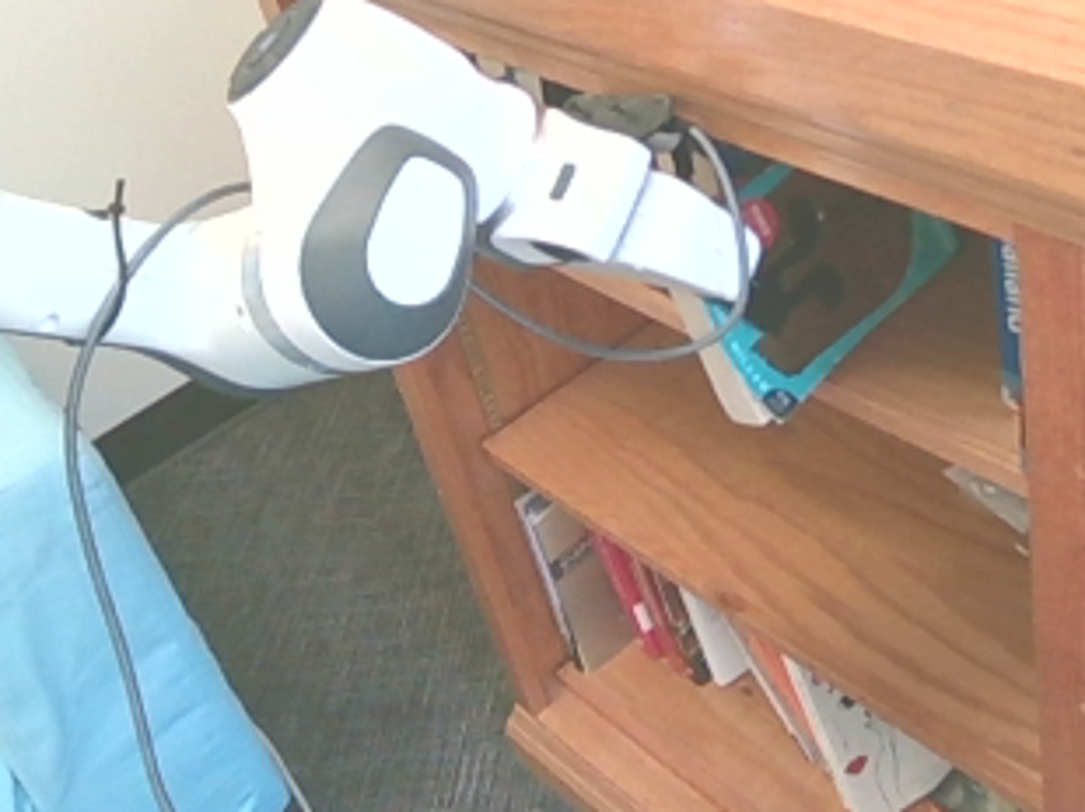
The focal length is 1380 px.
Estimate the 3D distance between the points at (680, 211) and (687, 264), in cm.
2.7
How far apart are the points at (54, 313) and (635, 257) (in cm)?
27.0
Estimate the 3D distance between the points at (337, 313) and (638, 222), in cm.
15.7
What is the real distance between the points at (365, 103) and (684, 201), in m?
0.162
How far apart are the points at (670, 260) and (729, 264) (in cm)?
3.5
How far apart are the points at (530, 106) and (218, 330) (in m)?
0.187
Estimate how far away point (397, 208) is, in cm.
62.2
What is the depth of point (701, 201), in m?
0.698
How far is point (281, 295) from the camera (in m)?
0.611
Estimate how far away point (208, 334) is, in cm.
67.4
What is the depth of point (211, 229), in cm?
68.9
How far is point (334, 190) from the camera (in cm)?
62.0
